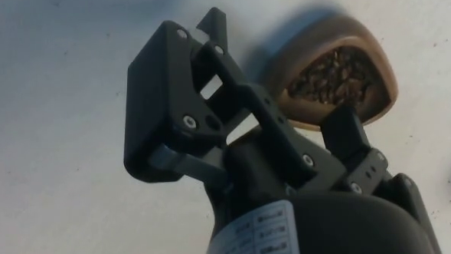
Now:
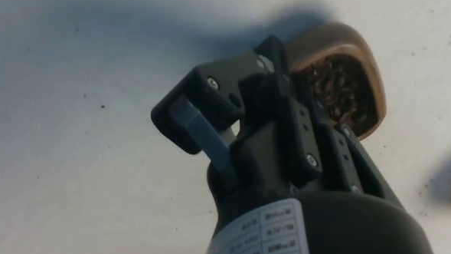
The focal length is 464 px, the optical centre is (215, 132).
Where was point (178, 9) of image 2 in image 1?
[200, 11]
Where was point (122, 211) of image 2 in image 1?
[154, 199]
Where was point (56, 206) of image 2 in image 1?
[94, 195]
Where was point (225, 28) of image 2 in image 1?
[245, 27]
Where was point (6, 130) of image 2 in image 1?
[47, 127]
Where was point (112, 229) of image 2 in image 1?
[147, 216]
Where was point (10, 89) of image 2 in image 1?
[49, 89]
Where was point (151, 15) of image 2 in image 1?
[175, 18]
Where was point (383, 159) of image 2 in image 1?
[409, 148]
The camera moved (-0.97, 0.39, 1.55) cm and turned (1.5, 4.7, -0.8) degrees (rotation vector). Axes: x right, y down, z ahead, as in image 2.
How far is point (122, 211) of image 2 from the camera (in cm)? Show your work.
Match in image 1: (154, 199)
Lens distortion: small
Corrected for the turn = (154, 199) rotated by (-1.5, -4.7, 0.8) degrees = (113, 211)
Shift in x = 113 - 122 = -9 px, too small to triangulate
Depth by eye ≈ 35.0 cm
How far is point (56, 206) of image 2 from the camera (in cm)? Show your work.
Match in image 1: (94, 195)
Lens distortion: small
Corrected for the turn = (94, 195) rotated by (-1.5, -4.7, 0.8) degrees = (51, 207)
Shift in x = 51 - 56 = -5 px, too small to triangulate
Depth by eye ≈ 33.0 cm
